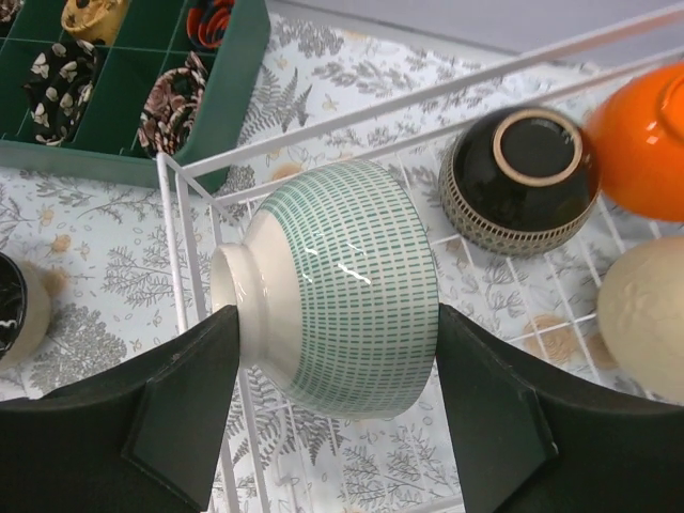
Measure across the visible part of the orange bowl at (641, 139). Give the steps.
Physical span ≈ 9.2 cm
Edges: (634, 79), (634, 213)
Span in the image = 213 - 79 = 134 px
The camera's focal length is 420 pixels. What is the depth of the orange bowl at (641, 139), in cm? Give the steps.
Distance = focal length · physical span / span in the image = 420 · 9.2 / 134 = 28.8 cm
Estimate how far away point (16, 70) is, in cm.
41.3
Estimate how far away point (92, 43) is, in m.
0.393
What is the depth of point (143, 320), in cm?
38.1
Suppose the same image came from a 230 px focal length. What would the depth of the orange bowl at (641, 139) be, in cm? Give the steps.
Distance = focal length · physical span / span in the image = 230 · 9.2 / 134 = 15.8 cm
